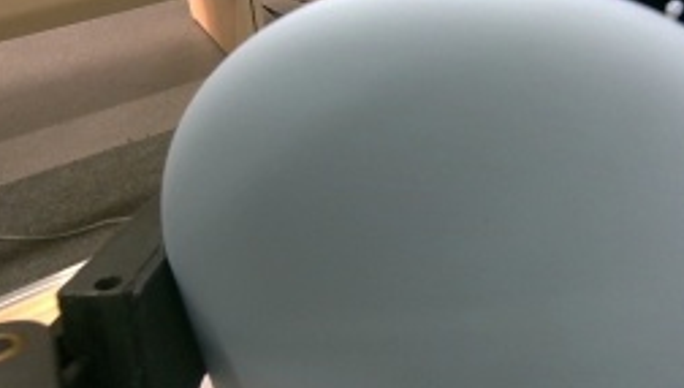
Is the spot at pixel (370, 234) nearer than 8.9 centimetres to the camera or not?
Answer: Yes
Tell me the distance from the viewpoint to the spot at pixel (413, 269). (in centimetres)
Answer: The camera is 6.4 centimetres from the spot at pixel (413, 269).
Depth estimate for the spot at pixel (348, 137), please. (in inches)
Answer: It's 2.5 inches away.
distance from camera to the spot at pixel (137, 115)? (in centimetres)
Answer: About 170.7 centimetres from the camera.
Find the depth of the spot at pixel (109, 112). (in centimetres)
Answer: That's 171.9 centimetres.
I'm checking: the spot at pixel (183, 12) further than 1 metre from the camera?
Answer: Yes
